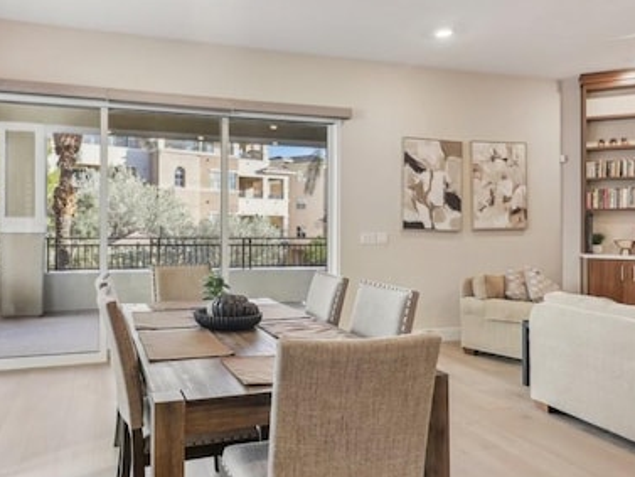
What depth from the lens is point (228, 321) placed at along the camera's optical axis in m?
2.29

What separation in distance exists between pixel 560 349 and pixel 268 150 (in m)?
2.99

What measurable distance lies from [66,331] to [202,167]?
2.01 metres

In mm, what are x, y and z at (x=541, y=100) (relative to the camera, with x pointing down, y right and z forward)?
(-1567, 2455, 6013)

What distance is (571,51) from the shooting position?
5.12 metres

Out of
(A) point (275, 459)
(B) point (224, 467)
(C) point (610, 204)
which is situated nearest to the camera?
(A) point (275, 459)

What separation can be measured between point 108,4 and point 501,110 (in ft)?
14.0

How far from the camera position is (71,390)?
11.2ft

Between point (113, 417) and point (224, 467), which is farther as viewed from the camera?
point (113, 417)

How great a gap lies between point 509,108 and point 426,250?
1875 mm

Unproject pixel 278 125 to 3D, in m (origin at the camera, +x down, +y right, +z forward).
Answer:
(-1.15, -0.42, 4.94)

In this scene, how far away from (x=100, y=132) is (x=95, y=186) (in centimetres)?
48

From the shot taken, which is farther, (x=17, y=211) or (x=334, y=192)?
(x=334, y=192)

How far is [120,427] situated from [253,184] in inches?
119

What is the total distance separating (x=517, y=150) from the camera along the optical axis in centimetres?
585

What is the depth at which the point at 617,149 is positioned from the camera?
5920 mm

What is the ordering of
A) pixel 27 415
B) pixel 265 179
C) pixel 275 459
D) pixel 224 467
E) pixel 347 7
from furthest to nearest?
pixel 265 179 > pixel 347 7 > pixel 27 415 > pixel 224 467 > pixel 275 459

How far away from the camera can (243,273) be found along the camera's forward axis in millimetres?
4884

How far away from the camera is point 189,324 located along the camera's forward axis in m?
2.38

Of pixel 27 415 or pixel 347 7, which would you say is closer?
pixel 27 415

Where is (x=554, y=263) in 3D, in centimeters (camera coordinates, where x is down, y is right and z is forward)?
(28, 262, 611)

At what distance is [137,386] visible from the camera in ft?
5.85

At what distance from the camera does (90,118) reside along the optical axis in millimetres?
4063
